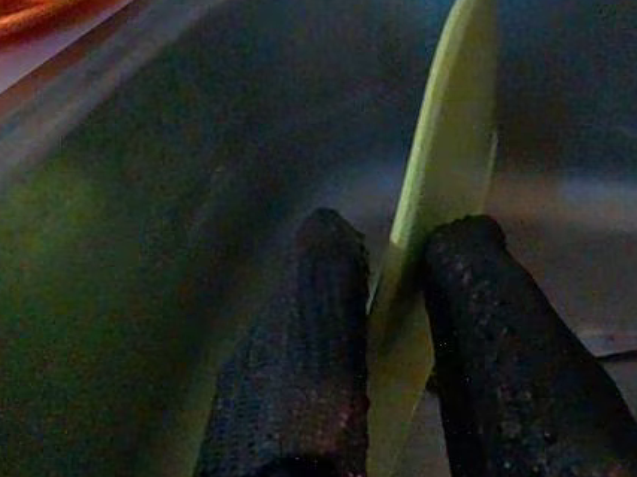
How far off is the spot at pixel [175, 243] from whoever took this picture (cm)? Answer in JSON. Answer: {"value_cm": 25.1}
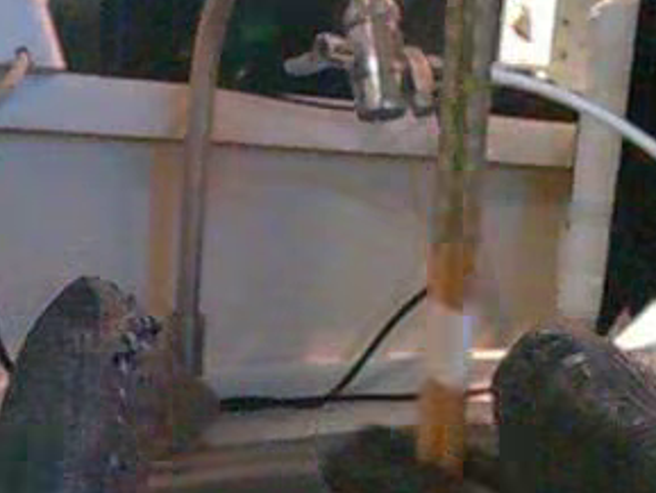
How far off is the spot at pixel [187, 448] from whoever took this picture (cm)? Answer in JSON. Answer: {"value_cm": 57.8}
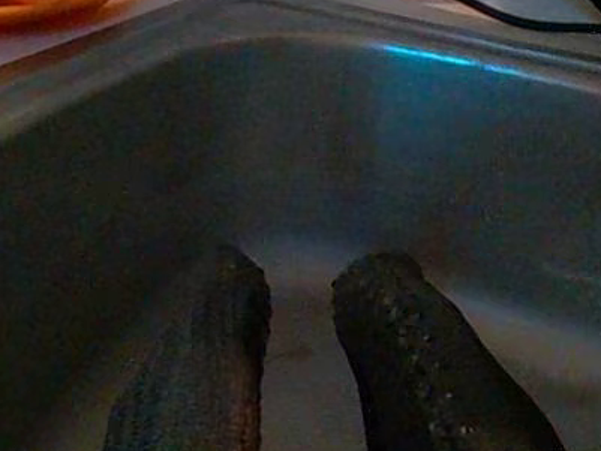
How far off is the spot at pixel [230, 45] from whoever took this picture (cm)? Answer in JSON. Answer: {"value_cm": 31.3}
